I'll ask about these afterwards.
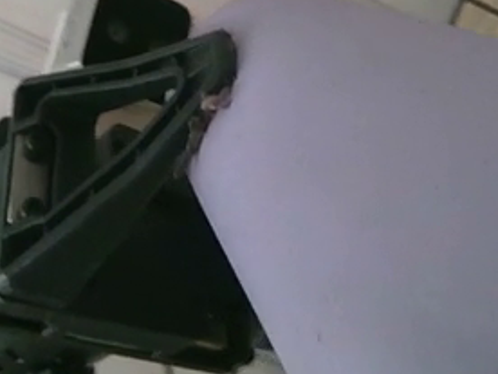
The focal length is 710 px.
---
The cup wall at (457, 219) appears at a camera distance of 0.09 m.
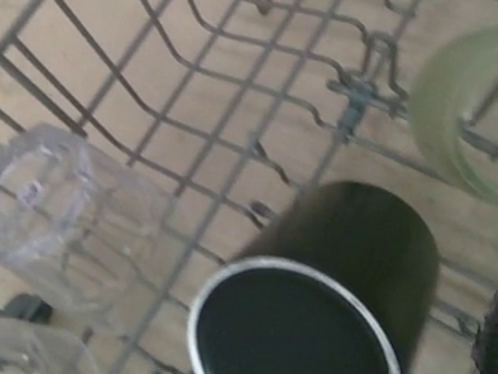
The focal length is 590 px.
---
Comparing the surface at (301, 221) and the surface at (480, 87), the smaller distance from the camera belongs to the surface at (480, 87).
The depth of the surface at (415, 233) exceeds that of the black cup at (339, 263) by 0.05 m.
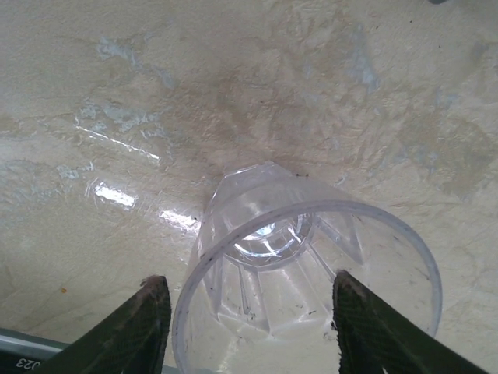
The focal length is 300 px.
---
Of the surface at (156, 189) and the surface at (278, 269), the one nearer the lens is the surface at (156, 189).
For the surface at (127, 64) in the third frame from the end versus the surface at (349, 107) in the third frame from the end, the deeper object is the surface at (127, 64) in the third frame from the end.
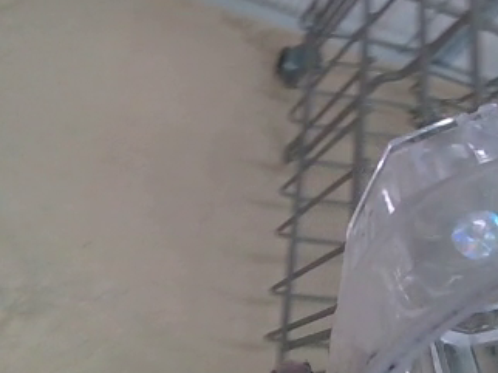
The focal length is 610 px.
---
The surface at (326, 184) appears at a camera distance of 0.47 m.
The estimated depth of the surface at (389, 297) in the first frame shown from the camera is 0.10 m.
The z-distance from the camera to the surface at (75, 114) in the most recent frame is 0.43 m.
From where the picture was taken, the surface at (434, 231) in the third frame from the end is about 0.34 m away.
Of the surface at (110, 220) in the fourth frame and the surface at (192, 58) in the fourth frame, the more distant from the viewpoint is the surface at (192, 58) in the fourth frame.
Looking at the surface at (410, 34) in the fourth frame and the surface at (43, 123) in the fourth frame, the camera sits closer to the surface at (43, 123) in the fourth frame.
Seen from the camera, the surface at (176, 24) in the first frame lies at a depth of 0.26 m.
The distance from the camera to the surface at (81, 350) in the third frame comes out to 0.06 m.
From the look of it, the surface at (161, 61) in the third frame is 0.14 m from the camera.
